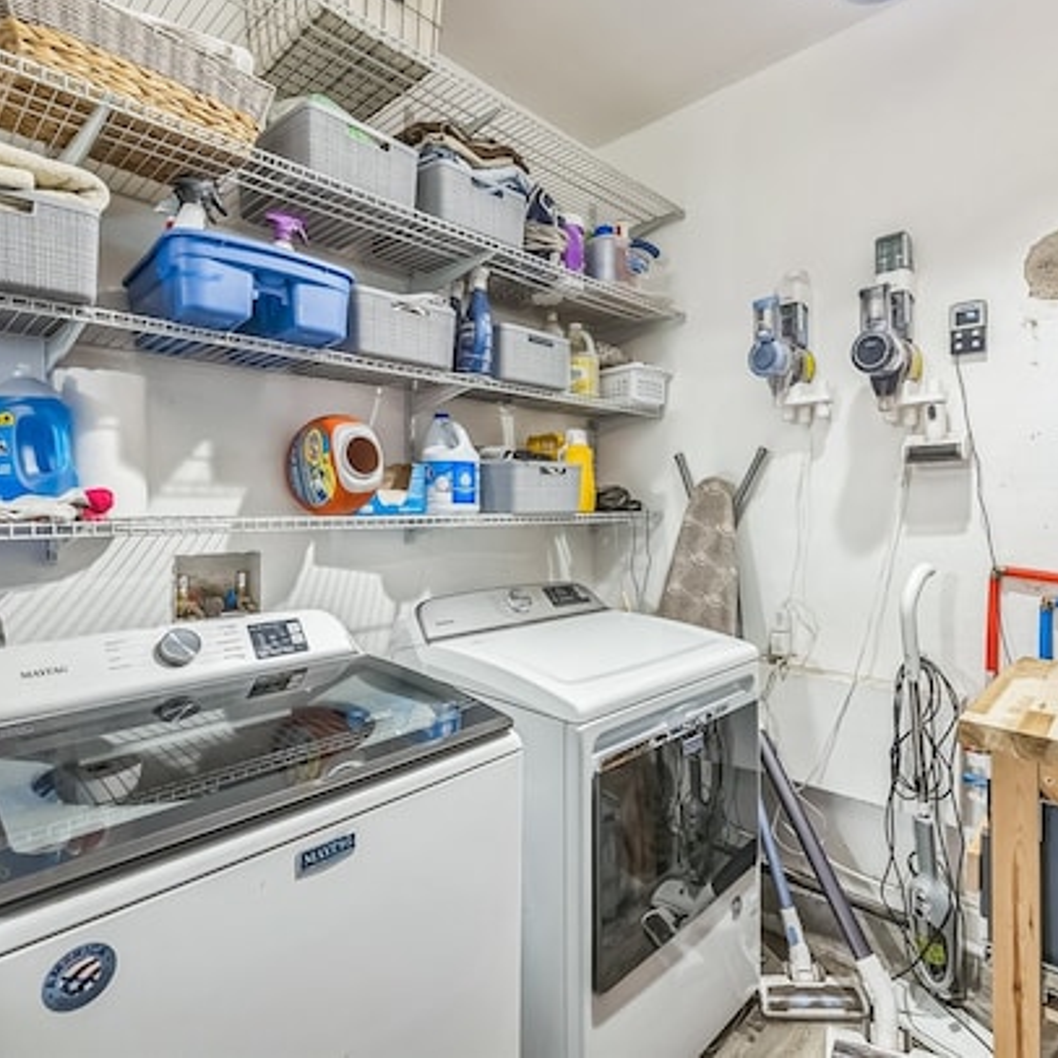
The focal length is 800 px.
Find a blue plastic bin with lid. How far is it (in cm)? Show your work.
Location: (241, 287)
Endpoints: (126, 274), (347, 306)
Apparent size = √((347 - 126)² + (306 - 274)²) = 223 px
Actual size ≈ 36.9 cm
Depth = focal length × actual size / apparent size = 800 × 36.9 / 223 = 132.4 cm
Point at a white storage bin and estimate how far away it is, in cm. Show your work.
Location: (342, 152)
Endpoints: (269, 126), (413, 178)
Apparent size = √((413 - 269)² + (178 - 126)²) = 153 px
Actual size ≈ 27.7 cm
Depth = focal length × actual size / apparent size = 800 × 27.7 / 153 = 144.8 cm
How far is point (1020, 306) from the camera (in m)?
1.70
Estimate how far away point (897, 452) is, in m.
1.85
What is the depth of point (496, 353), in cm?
177.9
